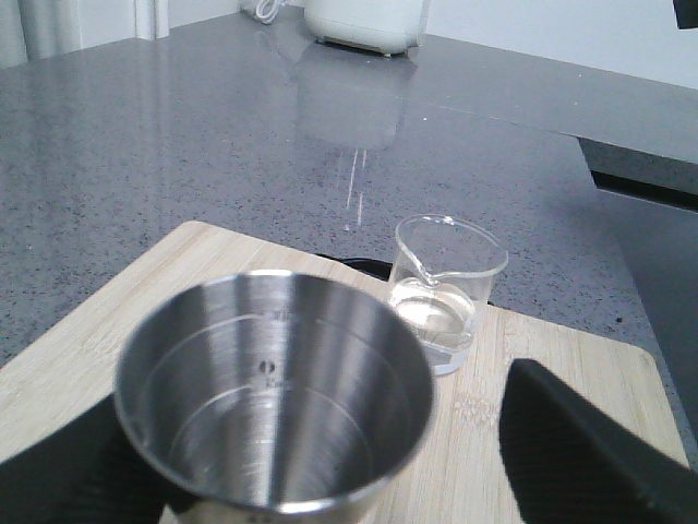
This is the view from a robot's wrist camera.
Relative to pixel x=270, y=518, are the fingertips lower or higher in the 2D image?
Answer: Higher
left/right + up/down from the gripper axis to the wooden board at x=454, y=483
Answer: Right by 4.0 cm, then down by 8.5 cm
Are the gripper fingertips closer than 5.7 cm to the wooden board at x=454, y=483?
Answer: No
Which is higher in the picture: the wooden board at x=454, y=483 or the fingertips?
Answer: The fingertips
